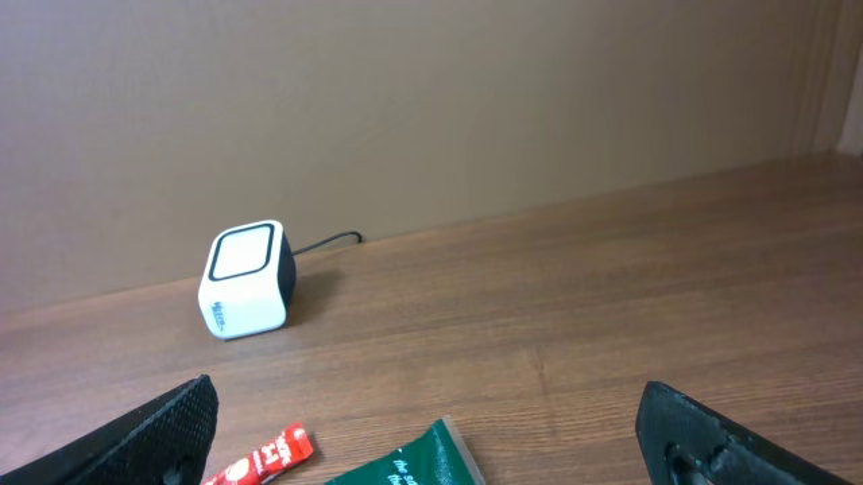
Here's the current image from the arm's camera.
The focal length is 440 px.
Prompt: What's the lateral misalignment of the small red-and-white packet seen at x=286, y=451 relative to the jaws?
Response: 10.2cm left

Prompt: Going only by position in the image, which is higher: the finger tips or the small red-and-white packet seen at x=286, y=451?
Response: the finger tips

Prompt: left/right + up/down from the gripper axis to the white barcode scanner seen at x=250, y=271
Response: 19.4cm left, 15.5cm down

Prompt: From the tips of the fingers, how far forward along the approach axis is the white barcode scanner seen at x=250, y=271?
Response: 34.2cm

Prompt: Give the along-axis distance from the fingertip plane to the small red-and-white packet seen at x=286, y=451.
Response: 14.8cm

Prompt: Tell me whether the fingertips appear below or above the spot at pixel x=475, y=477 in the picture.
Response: above

